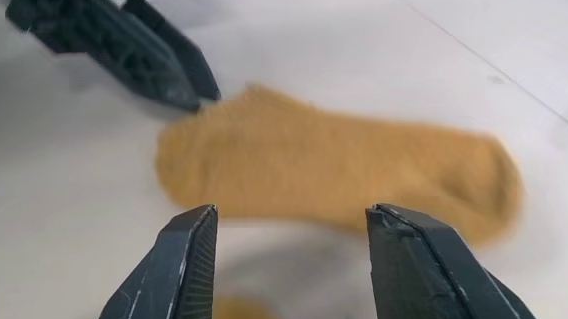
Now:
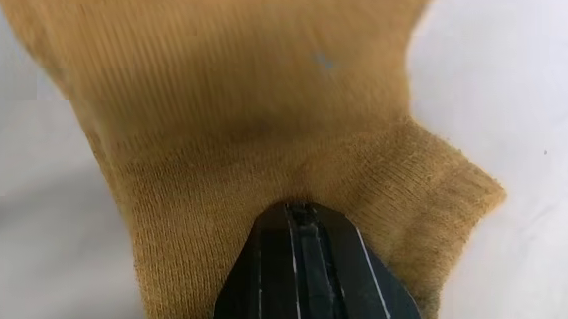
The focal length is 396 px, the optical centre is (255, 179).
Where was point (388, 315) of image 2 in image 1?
on the gripper
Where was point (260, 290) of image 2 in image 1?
on the gripper
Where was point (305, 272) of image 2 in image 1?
on the gripper
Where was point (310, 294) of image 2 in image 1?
on the gripper
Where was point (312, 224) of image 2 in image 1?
on the gripper
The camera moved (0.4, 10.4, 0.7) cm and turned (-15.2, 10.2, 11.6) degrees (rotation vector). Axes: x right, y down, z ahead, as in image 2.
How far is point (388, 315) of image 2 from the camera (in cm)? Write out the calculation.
In image 1: it moves with the camera, so can't triangulate
Depth by eye: about 6.0 cm
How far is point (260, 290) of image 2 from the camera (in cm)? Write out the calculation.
In image 1: it moves with the camera, so can't triangulate
Depth by eye: about 6.4 cm
